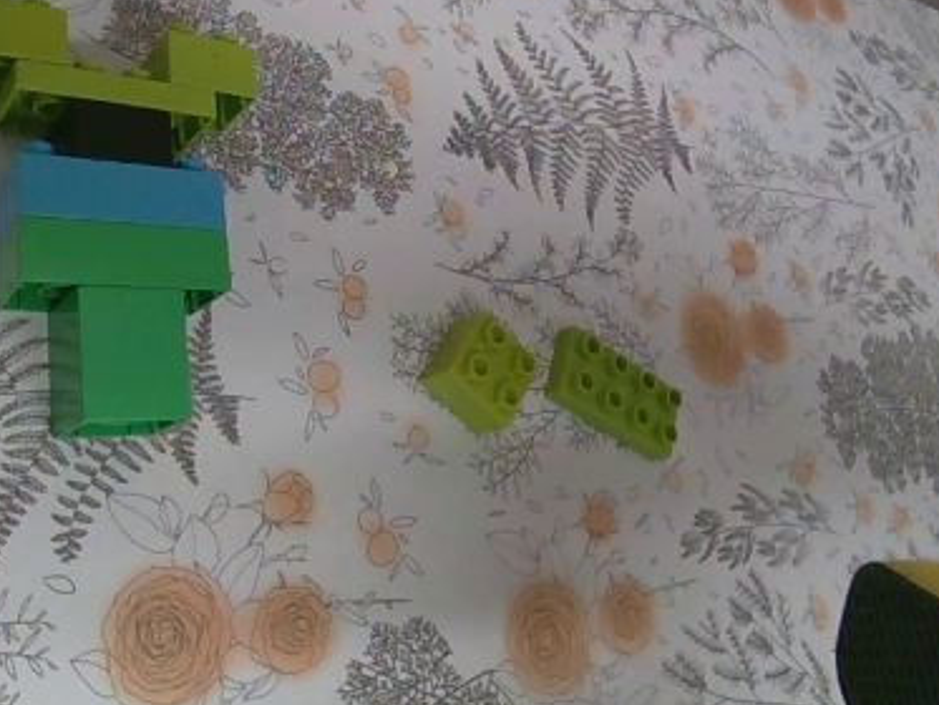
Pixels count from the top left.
If I wanted my jaws lined up with the green block at pixel (101, 232), how far would I slide sideways in metres?
Answer:
It's 0.071 meters to the left.
How far does the TCP still need to travel forward to reach the level of the green block at pixel (101, 232) in metres?
Answer:
It's 0.184 meters.
